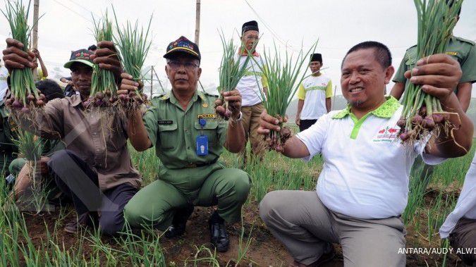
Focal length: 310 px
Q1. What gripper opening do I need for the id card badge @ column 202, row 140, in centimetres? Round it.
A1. 5 centimetres

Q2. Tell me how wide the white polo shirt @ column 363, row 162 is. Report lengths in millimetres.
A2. 475 millimetres

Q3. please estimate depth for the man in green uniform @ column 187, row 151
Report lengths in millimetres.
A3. 1629 millimetres

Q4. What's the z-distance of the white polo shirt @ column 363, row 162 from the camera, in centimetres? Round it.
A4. 125 centimetres

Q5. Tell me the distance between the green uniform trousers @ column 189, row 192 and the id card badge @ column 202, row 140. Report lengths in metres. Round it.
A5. 0.29 metres

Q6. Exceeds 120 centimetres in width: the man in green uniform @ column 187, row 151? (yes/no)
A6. no

